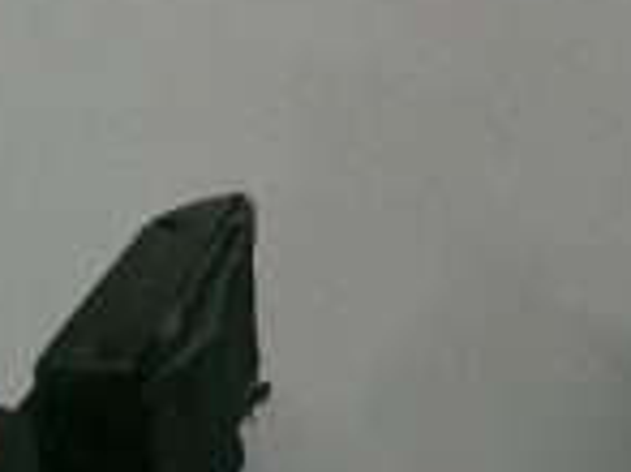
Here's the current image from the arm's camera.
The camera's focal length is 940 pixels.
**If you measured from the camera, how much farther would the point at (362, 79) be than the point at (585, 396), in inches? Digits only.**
1.2

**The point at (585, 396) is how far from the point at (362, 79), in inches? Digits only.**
2.5

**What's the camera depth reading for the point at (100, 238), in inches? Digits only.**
5.8

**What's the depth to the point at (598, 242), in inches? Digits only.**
5.2

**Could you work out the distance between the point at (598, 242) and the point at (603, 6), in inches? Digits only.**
1.8

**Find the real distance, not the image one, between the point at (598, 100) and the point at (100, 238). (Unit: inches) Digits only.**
3.2

